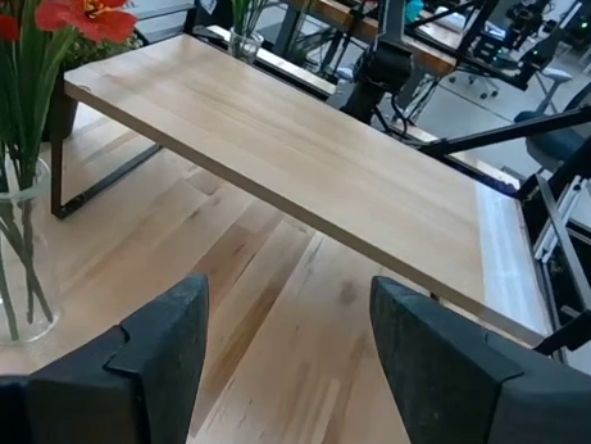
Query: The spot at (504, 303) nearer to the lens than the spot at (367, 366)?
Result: yes
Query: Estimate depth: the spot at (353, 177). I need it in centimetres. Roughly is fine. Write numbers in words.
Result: thirty-six centimetres
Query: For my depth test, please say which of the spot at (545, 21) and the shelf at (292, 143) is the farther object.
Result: the spot at (545, 21)
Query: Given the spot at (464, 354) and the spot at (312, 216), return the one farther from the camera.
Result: the spot at (312, 216)
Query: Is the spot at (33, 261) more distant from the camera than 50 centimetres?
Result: no
